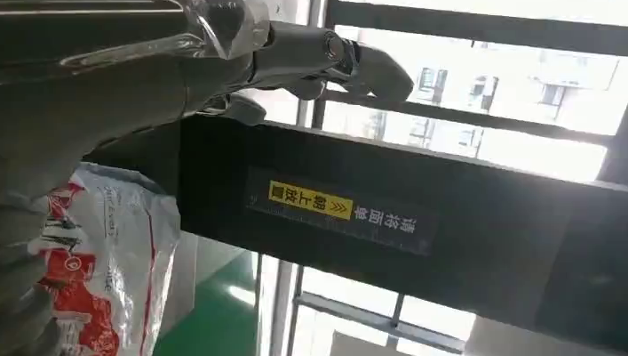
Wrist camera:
Question: The spot at pixel x=454, y=79 to the spot at pixel x=429, y=175, how far? (in m)
Answer: approx. 2.07m

Question: Depth-wise, how much farther is the spot at pixel x=420, y=1 than the spot at pixel x=206, y=229? (in m)
Answer: approx. 1.59m

Question: Please determine how far apart the spot at pixel x=420, y=1 and the spot at pixel x=562, y=104 are. (in m)
Answer: approx. 0.93m

Question: quick q: the spot at pixel x=429, y=175 under 0.2m from the cam?
Answer: no

Question: Looking at this photo, what's the depth of the spot at pixel x=454, y=79? (in m)
Answer: approx. 2.22m

Question: How far is the spot at pixel x=475, y=222 from me, looking through this camera? (in m)
Answer: approx. 0.36m

